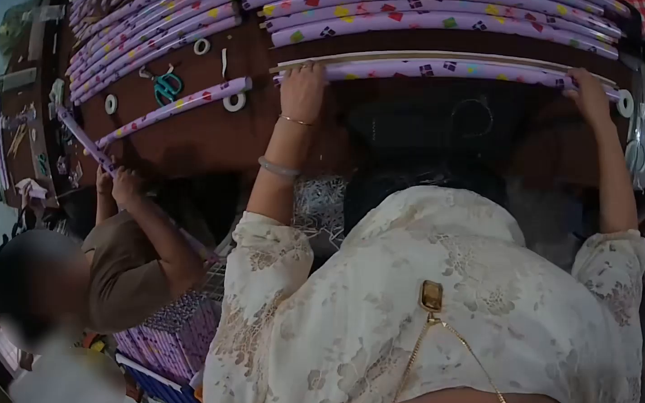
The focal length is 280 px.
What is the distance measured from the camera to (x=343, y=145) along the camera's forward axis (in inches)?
20.40

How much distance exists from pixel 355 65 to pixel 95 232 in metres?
0.767

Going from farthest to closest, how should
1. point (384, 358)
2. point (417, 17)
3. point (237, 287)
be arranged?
point (417, 17), point (237, 287), point (384, 358)

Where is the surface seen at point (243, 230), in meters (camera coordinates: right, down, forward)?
(-0.111, 0.040, 0.378)

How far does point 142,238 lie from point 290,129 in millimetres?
479

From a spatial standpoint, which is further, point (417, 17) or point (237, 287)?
point (417, 17)

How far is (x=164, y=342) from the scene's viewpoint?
1.060m

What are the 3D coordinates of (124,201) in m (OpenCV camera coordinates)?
(-0.497, -0.008, 0.564)

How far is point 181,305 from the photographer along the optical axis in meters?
1.224

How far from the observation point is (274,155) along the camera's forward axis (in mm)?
396

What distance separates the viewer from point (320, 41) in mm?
438

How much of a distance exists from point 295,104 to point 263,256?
23.0 centimetres

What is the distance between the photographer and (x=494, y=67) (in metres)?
0.364

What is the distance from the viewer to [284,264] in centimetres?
28.1

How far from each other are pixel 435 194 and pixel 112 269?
69.0 cm

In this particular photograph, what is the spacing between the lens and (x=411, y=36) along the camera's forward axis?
394 millimetres

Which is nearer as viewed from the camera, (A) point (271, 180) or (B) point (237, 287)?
(B) point (237, 287)

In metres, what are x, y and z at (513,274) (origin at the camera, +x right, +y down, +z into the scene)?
(0.156, 0.058, 0.182)

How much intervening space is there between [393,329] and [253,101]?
49.2cm

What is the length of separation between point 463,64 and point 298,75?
274 mm

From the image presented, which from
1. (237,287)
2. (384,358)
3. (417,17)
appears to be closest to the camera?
(384,358)

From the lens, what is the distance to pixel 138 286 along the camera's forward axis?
1.734ft
